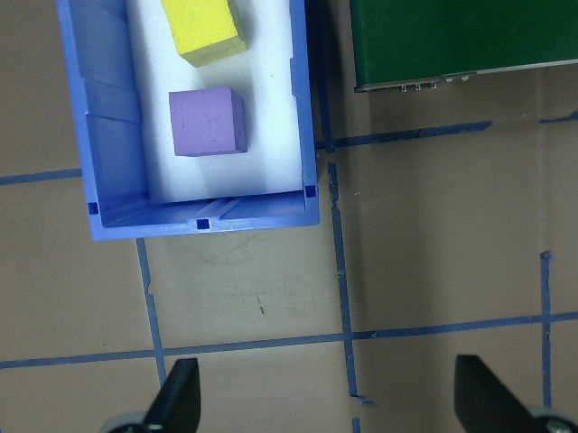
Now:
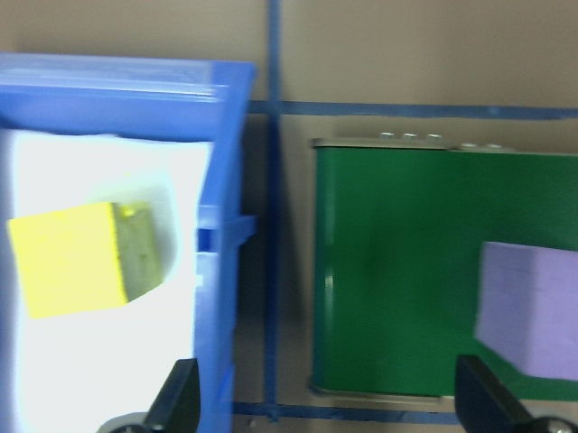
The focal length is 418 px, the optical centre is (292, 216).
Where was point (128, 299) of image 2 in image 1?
[237, 34]
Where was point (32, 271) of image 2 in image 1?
[175, 22]
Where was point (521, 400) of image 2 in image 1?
[493, 70]
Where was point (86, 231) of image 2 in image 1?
out of view
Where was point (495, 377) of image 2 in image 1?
on the gripper
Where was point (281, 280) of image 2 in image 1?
[325, 48]
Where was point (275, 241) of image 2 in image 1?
[317, 20]
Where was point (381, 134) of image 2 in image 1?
out of view
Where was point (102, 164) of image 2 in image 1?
out of view
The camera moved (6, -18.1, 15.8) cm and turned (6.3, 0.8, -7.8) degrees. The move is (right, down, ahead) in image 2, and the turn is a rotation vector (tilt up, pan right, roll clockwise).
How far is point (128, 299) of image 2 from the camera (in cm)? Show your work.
Same point in image 1: (237, 34)
Lens distortion: small
With the camera's turn undone = (237, 34) rotated by (-6.3, -0.8, 7.8) degrees = (255, 80)
Disparity in y = 80 - 299 = -219 px
Pixels from centre = 80 - 216 = -136 px
Depth = (focal length * move down - pixels from centre * move ahead) / disparity = (418 * (-18.1) - (-136) * 15.8) / (-219) = (-7565.8 - (-2148.8)) / (-219) = -5417 / (-219) = 24.7 cm
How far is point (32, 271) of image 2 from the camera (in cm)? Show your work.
Same point in image 1: (175, 22)
Lens distortion: small
With the camera's turn undone = (175, 22) rotated by (-6.3, -0.8, 7.8) degrees = (197, 61)
Disparity in y = 61 - 271 = -210 px
Pixels from centre = 61 - 216 = -155 px
Depth = (focal length * move down - pixels from centre * move ahead) / disparity = (418 * (-18.1) - (-155) * 15.8) / (-210) = (-7565.8 - (-2449)) / (-210) = -5116.8 / (-210) = 24.4 cm
